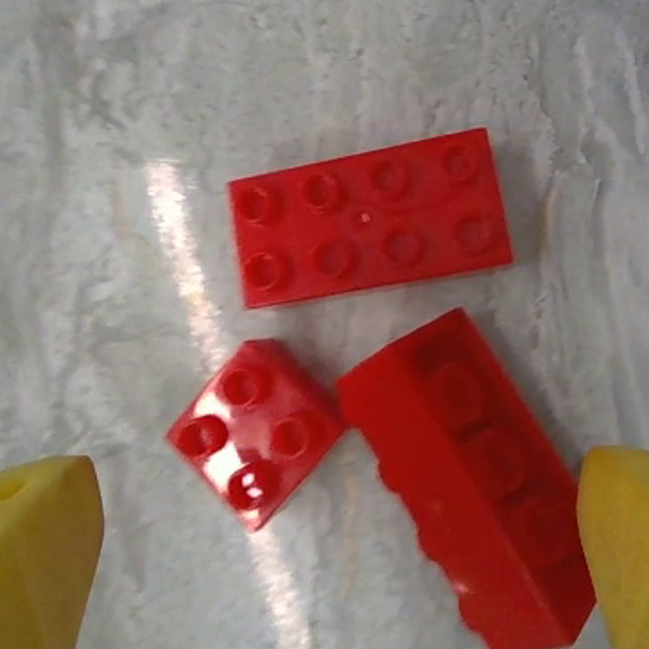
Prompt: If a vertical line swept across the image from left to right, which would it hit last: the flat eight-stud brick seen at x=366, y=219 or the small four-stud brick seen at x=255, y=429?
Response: The flat eight-stud brick

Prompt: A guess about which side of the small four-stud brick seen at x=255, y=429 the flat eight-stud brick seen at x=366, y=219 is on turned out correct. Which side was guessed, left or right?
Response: Right

